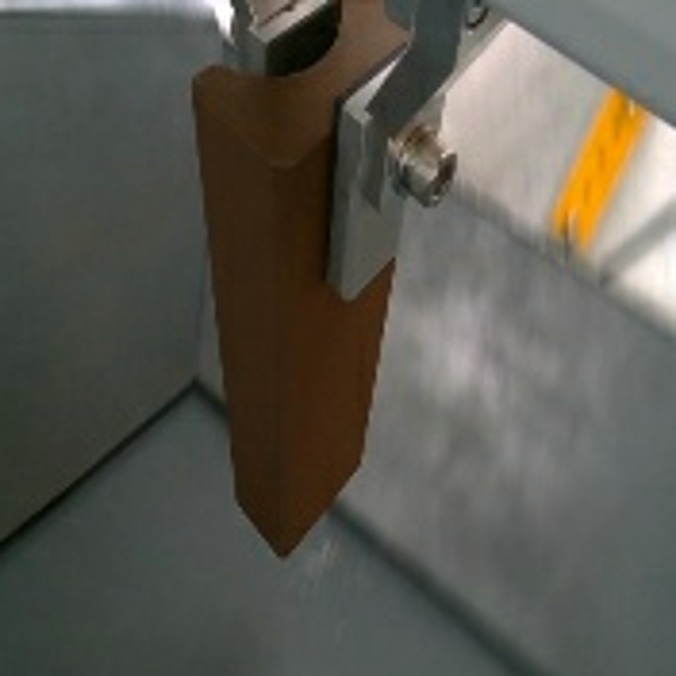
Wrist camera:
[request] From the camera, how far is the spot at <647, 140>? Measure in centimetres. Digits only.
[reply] 50.2
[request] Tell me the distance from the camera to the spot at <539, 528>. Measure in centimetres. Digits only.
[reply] 40.3
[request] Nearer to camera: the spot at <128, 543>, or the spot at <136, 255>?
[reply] spot at <128, 543>
